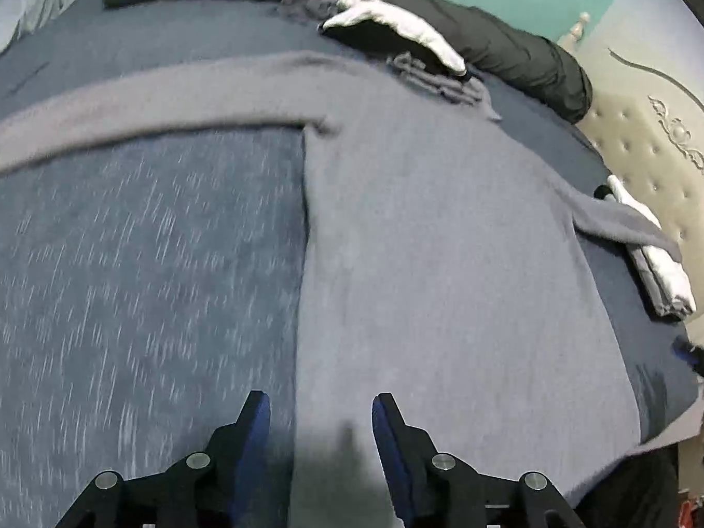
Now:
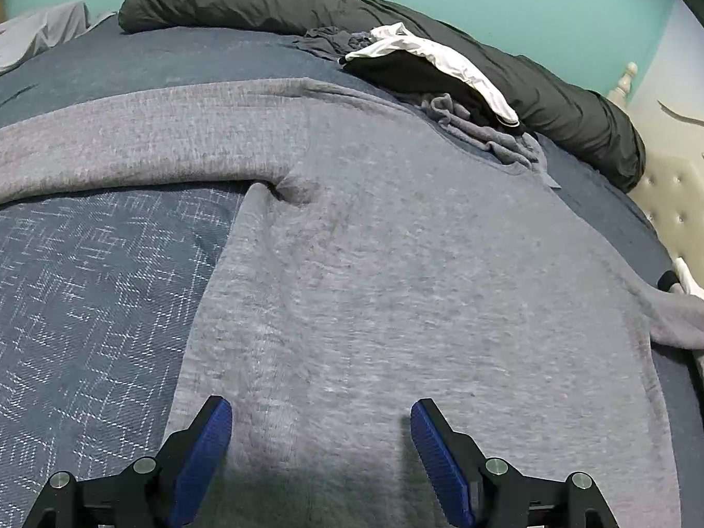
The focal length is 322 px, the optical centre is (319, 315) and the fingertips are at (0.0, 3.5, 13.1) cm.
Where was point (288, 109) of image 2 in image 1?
[302, 75]
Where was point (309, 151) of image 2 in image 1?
[324, 106]
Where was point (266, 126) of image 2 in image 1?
[291, 87]
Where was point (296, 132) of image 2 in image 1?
[312, 91]
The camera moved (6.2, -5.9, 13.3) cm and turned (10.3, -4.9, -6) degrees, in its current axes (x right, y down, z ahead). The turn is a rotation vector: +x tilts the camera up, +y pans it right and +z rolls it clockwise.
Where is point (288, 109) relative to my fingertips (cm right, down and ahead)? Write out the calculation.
Same point in image 1: (302, 75)
Lens distortion: too large to triangulate
Estimated depth: about 26.2 cm
Right of the camera: about -2.9 cm
Down from the camera: about -19.9 cm
From the fingertips = (right, down, depth) - fingertips = (-2.9, -19.9, 26.2) - (0.0, 3.5, 13.1) = (-2.9, -23.4, 13.1) cm
Between the fingers? no
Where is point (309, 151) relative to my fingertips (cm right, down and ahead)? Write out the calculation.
Same point in image 1: (324, 106)
Lens distortion: too large to triangulate
Estimated depth: about 22.2 cm
Right of the camera: about -0.7 cm
Down from the camera: about -12.5 cm
From the fingertips = (right, down, depth) - fingertips = (-0.7, -12.5, 22.2) - (0.0, 3.5, 13.1) = (-0.7, -16.0, 9.1) cm
Between the fingers? no
